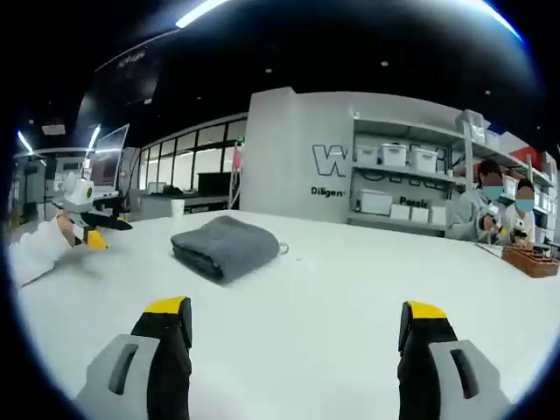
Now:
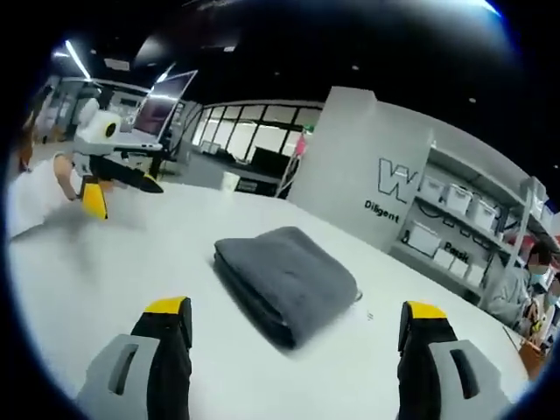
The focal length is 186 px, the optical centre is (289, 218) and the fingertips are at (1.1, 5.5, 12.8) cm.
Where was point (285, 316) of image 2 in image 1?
[215, 260]
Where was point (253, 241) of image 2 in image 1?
[194, 231]
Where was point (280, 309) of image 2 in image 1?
[212, 257]
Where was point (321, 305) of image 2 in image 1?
[247, 253]
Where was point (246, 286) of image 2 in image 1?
[191, 253]
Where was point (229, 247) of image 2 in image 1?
[179, 237]
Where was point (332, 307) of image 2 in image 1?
[258, 255]
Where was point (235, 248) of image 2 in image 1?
[183, 237]
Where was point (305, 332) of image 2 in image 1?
[236, 271]
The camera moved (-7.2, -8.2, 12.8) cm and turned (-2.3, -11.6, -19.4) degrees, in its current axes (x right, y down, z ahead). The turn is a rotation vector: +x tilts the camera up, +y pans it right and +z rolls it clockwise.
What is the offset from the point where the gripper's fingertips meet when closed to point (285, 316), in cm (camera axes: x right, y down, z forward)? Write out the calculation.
In image 1: (215, 260)
Lens distortion: too large to triangulate
Depth by eye ≈ 17.2 cm
Right of the camera ≈ -0.4 cm
Down from the camera ≈ 10.1 cm
From the fingertips = (right, down, depth) - fingertips = (-0.4, 10.1, 17.2) - (1.1, 5.5, 12.8) = (-1.5, 4.6, 4.4) cm
Between the fingers? no
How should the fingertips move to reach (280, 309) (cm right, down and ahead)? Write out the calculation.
In image 1: (212, 257)
Lens distortion: too large to triangulate
Depth by eye ≈ 17.7 cm
Right of the camera ≈ -1.0 cm
Down from the camera ≈ 9.5 cm
From the fingertips = (right, down, depth) - fingertips = (-1.0, 9.5, 17.7) - (1.1, 5.5, 12.8) = (-2.1, 4.0, 4.9) cm
Between the fingers? no
